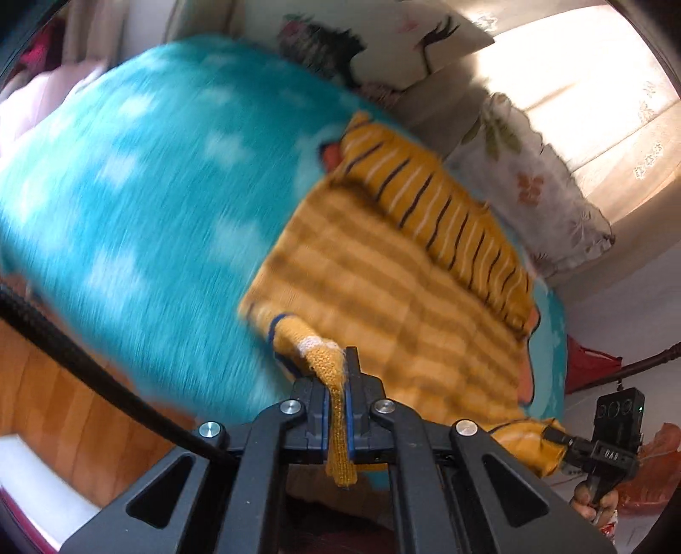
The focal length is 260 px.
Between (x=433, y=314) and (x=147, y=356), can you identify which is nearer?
(x=147, y=356)

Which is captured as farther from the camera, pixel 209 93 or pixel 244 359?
pixel 209 93

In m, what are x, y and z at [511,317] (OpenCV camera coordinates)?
(0.273, 0.052, 0.343)

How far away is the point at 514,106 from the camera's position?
307 millimetres

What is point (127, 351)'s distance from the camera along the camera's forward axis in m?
0.13

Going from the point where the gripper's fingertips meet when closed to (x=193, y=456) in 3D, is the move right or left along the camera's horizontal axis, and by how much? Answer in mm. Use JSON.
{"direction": "left", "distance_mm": 40}

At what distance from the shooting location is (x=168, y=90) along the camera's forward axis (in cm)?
21.0

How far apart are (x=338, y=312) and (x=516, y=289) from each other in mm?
324

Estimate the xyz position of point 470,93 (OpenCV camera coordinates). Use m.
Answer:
(0.244, -0.349, 0.337)

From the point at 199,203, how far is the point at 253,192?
5.2 centimetres

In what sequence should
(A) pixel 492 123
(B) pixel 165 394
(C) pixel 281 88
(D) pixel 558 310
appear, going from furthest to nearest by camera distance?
(D) pixel 558 310 → (A) pixel 492 123 → (C) pixel 281 88 → (B) pixel 165 394

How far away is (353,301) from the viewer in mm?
223

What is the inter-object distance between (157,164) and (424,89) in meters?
0.47

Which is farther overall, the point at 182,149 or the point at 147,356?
the point at 182,149

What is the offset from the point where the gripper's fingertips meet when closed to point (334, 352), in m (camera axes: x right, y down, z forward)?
(-0.001, -0.007, -0.024)

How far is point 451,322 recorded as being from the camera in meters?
0.27

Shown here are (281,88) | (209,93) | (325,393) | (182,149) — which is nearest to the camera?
(325,393)

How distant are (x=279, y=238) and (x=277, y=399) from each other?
0.13 meters

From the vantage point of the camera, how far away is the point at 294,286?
0.673ft

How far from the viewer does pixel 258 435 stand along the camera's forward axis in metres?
0.06

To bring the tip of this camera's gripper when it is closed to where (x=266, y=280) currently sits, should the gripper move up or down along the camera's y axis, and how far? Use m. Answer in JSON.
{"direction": "up", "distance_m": 0.038}

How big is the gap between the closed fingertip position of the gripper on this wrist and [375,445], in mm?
67

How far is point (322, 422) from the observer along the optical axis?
0.07m

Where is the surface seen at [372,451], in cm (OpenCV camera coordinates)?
(1.0, 4.8, 6.4)

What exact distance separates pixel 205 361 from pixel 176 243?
93 mm

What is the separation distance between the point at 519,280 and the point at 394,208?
0.864 ft

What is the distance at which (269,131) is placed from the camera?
262 millimetres
